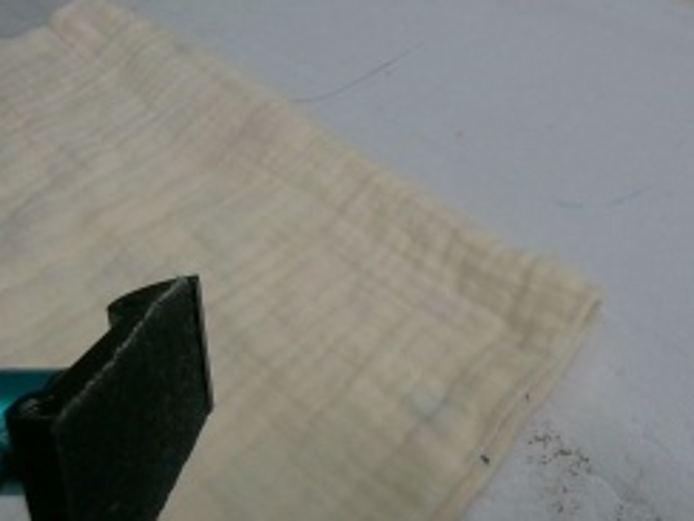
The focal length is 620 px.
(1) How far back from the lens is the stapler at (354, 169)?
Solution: not in the image
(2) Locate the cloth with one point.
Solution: (214, 229)
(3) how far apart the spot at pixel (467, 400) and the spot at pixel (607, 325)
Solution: ~54 millimetres
